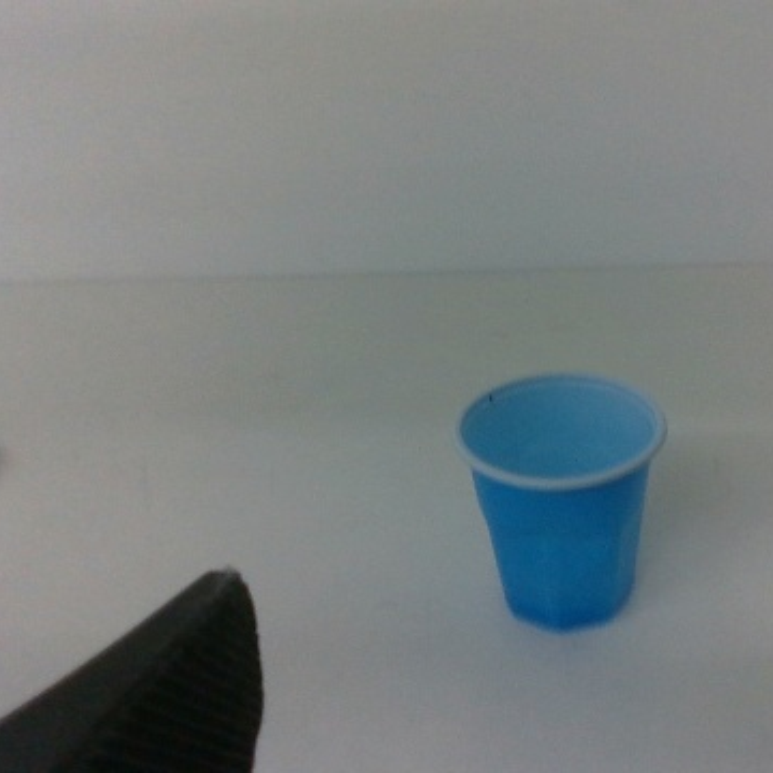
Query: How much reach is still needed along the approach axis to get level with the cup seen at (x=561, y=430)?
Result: I'd say 23 cm.
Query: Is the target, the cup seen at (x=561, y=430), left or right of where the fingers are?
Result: Right, I think.
